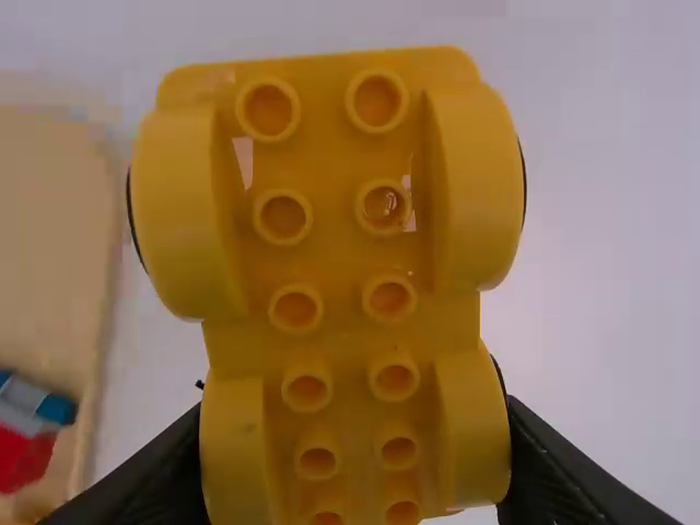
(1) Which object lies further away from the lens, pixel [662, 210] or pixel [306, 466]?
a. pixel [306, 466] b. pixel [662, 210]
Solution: b
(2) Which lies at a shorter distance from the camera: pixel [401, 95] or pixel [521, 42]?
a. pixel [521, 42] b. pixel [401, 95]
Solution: b
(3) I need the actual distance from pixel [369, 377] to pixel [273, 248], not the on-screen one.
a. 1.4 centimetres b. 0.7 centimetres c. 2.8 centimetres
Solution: c
